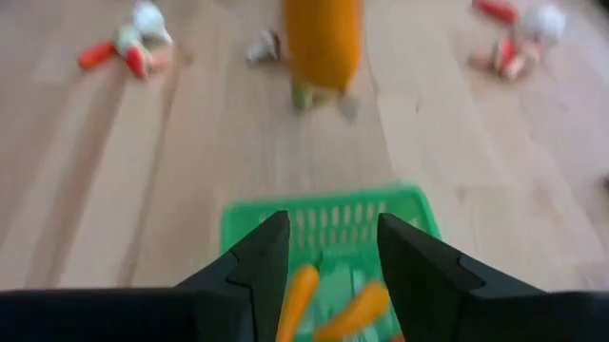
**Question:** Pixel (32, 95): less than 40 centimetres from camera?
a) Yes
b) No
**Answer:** a) Yes

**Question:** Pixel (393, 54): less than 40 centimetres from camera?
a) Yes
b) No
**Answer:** a) Yes

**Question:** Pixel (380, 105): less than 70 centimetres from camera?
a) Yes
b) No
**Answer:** a) Yes

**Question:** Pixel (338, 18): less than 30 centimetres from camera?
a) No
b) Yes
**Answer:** b) Yes

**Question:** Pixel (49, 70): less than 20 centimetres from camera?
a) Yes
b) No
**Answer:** b) No

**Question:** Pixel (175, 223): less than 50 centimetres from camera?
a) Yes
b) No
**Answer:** a) Yes

